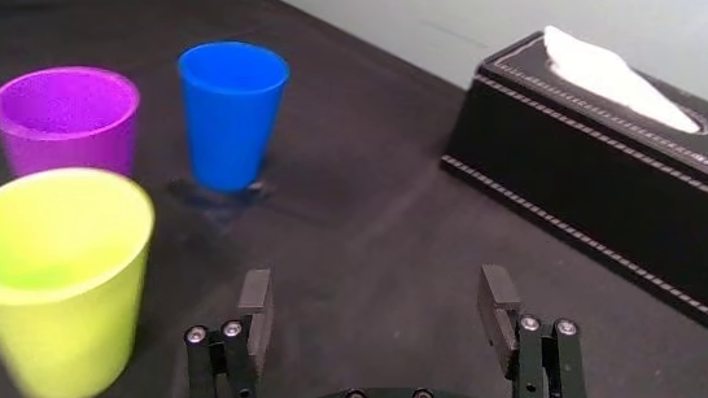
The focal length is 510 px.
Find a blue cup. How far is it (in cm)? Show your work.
Position in the image: (232, 79)
Endpoints: (230, 42), (248, 184)
Apparent span = sqrt((248 - 230)^2 + (184 - 42)^2) = 143 px
True span: about 9.5 cm
Distance = focal length * true span / apparent span = 510 * 9.5 / 143 = 33.9 cm
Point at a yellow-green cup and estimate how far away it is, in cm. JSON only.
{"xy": [46, 254], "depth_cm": 21.2}
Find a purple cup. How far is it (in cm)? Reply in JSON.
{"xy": [66, 117], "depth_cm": 28.2}
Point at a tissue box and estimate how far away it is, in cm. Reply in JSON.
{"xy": [654, 199], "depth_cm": 31.3}
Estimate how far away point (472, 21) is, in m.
0.776
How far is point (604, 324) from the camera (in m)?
0.306
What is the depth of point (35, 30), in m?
0.460
